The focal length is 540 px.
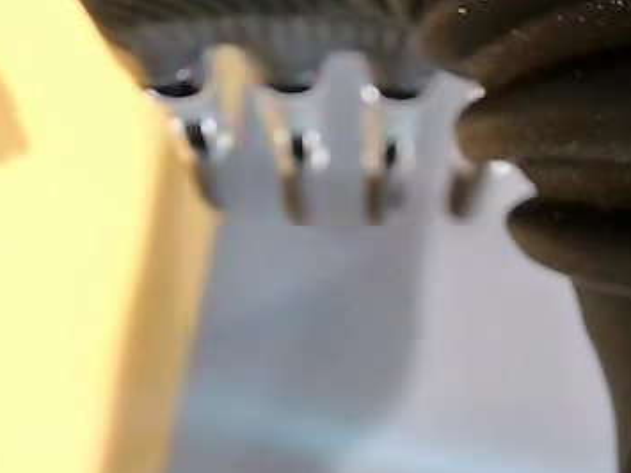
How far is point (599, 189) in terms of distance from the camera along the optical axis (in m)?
0.069

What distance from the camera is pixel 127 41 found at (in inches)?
3.93

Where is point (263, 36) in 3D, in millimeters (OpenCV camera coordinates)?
(-9, -33, 100)

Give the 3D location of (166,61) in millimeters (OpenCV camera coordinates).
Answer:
(-27, -31, 105)

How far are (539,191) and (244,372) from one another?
631 millimetres

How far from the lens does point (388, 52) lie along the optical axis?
100 millimetres

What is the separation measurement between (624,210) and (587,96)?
0.016 metres

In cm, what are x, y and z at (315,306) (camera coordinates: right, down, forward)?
(0.0, 9.1, 68.5)

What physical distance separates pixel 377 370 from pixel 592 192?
0.637 m

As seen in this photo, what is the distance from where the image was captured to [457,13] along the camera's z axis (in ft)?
0.220

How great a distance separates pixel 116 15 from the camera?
94mm

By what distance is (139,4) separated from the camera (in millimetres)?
91

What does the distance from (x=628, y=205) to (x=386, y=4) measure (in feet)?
0.131

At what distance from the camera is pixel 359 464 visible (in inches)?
26.08

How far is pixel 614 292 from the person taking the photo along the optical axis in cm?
7.5

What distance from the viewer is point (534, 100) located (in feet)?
0.225

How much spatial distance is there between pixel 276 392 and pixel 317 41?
0.619m
